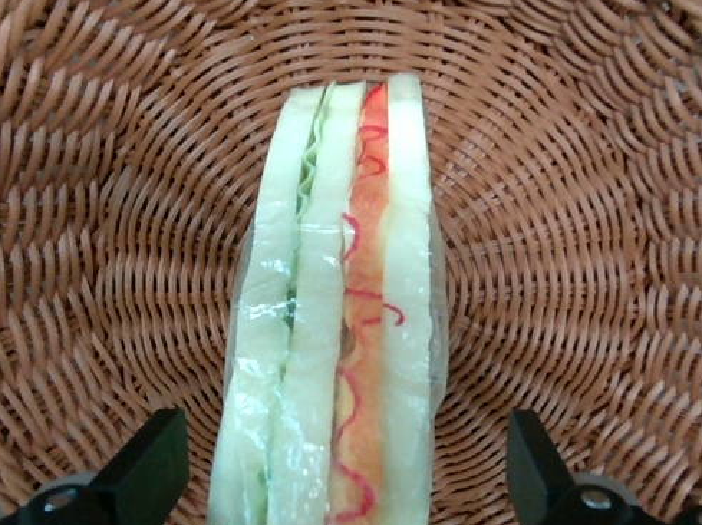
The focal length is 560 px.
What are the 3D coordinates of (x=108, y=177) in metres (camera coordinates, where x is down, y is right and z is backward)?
(-0.034, -0.095, -0.225)

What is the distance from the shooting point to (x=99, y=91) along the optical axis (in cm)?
20.2

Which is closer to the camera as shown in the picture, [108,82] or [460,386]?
[108,82]

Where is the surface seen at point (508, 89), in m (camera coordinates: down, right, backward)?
(-0.064, 0.059, -0.200)

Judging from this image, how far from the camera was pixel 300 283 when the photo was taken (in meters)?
0.143

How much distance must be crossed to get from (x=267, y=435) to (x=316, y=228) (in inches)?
2.10

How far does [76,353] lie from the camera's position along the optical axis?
22.9 centimetres

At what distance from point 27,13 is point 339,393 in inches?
5.69

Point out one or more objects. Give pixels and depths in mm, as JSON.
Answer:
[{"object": "basket", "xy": [619, 178], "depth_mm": 205}, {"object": "sandwich", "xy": [339, 350], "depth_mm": 134}]

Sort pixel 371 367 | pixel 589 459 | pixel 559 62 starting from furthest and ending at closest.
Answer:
pixel 589 459 > pixel 559 62 > pixel 371 367

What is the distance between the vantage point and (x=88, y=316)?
0.235m

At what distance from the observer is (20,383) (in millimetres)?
213

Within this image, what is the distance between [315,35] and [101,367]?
0.158 m

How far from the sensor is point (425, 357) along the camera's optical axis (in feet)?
0.446

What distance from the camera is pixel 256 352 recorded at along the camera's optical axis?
13.6 cm

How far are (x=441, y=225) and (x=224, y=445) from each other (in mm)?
119

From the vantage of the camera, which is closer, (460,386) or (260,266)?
(260,266)

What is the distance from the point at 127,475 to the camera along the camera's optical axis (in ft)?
0.397
